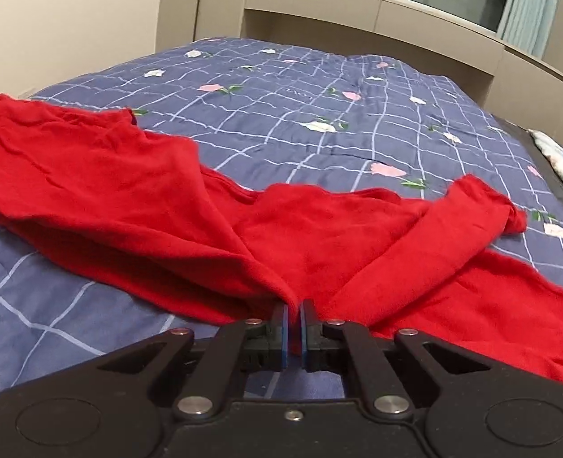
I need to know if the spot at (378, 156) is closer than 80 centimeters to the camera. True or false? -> True
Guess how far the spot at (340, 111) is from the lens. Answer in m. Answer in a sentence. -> From where the picture was taken, the spot at (340, 111) is about 0.550 meters away.
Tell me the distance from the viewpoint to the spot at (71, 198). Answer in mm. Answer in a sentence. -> The spot at (71, 198) has a depth from the camera of 230 millimeters.
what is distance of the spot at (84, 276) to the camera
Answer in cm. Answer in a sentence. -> The spot at (84, 276) appears at a camera distance of 19.3 centimeters.
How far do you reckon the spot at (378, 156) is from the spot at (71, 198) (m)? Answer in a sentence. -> The spot at (378, 156) and the spot at (71, 198) are 0.332 meters apart.
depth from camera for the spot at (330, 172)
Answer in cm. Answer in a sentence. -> The range from the camera to the spot at (330, 172) is 34.3 centimeters.
